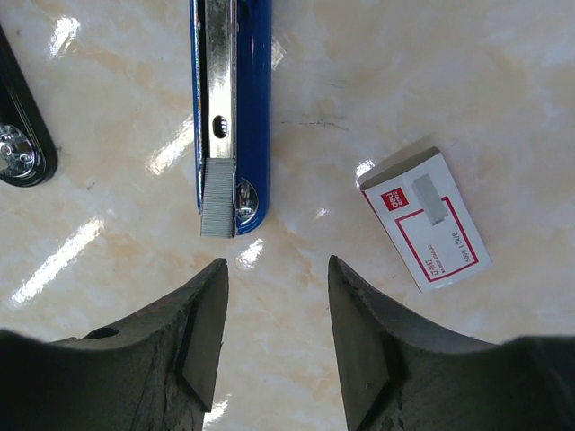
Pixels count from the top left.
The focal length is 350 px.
Input: For the next grasp on the white box at column 414, row 197, shift left or shift right?
Output: Right
Input: Left/right offset of the red label at column 393, row 199 with respect to the end effector? No need to be exact.
Output: Right 5 centimetres
Input: On which side, left or right, of the fingers is the blue stapler at column 230, row 29?
Output: Left
Input: So how far away from us is the white box at column 414, row 197 in this picture? No need to be exact.
Output: About 17 centimetres
Input: Give the depth of the blue stapler at column 230, row 29 relative to the camera. No need to be exact.
Output: About 13 centimetres
